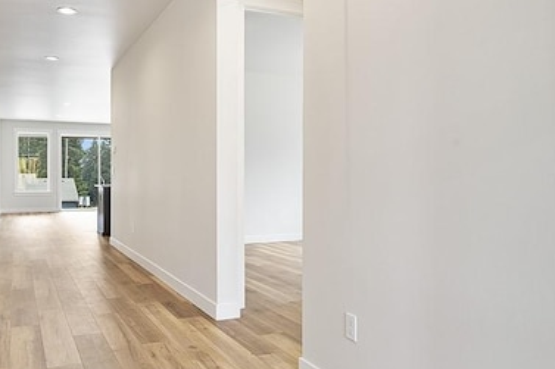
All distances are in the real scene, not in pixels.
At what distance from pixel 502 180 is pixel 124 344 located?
7.30 ft

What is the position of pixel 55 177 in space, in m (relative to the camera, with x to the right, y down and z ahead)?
(-6.28, -0.21, 12.83)

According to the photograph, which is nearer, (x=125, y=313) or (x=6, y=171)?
(x=125, y=313)

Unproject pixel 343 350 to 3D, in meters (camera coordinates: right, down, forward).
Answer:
(0.27, 0.71, 2.09)

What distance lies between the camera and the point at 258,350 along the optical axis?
277 cm

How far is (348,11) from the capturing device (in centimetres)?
205

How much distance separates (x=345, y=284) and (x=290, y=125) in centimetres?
572

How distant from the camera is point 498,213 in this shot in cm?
146

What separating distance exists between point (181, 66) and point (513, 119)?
3.09 m

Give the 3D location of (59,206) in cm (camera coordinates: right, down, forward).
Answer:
(-616, 63, 1286)

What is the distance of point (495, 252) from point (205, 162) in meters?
2.39

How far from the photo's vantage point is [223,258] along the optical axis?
3334 mm

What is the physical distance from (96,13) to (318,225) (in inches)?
133

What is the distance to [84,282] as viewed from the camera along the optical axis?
4.27 meters

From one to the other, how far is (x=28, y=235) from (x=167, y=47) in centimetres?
495

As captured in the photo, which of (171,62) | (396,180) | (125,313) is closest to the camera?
(396,180)

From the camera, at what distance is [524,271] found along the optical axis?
4.57 feet

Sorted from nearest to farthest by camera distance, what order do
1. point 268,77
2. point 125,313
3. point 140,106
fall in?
1. point 125,313
2. point 140,106
3. point 268,77

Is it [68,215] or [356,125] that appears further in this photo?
[68,215]

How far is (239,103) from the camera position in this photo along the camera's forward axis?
134 inches

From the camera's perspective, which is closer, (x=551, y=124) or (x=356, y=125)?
(x=551, y=124)

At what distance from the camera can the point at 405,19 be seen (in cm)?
176

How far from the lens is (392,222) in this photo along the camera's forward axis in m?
1.83
